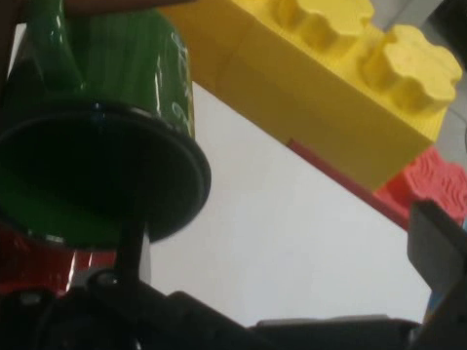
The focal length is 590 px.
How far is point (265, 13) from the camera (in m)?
0.870
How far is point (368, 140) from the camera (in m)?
0.893
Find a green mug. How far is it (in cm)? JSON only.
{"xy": [92, 151], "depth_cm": 28.3}
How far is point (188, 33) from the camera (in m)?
0.937
